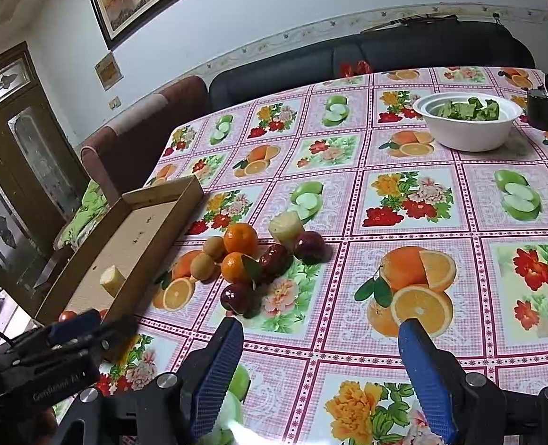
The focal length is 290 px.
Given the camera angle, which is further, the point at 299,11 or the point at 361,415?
the point at 299,11

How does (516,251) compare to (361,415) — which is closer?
(361,415)

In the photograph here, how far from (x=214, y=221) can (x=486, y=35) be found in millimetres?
1536

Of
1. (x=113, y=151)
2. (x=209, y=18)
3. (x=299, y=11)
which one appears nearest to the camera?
(x=113, y=151)

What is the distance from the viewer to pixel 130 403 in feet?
0.223

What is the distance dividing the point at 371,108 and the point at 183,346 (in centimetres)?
45.6

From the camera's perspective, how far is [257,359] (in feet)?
0.683

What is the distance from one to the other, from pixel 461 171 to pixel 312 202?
0.182 m

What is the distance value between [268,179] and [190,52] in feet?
6.204

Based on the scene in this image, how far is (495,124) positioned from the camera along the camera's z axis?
0.245 m

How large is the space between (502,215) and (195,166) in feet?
1.718

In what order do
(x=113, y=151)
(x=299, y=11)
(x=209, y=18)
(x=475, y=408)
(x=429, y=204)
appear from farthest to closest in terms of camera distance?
(x=209, y=18) > (x=299, y=11) > (x=113, y=151) > (x=429, y=204) > (x=475, y=408)

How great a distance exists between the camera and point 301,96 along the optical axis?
55.0cm

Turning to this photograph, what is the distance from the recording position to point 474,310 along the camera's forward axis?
0.165 meters

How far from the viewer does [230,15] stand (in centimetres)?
153.8

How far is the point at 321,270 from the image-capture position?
0.256m

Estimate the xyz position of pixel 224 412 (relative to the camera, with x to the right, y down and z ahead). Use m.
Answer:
(-0.042, 0.136, 0.179)

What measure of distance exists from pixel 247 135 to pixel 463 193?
0.411 metres

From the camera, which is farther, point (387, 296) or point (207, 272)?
point (207, 272)

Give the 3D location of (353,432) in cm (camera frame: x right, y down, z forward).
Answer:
(4.4, 12.6, 13.7)

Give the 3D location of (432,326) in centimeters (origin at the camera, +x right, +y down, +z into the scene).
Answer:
(10.9, 7.2, 17.2)

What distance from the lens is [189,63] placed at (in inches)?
72.60

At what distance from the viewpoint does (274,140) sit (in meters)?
0.512
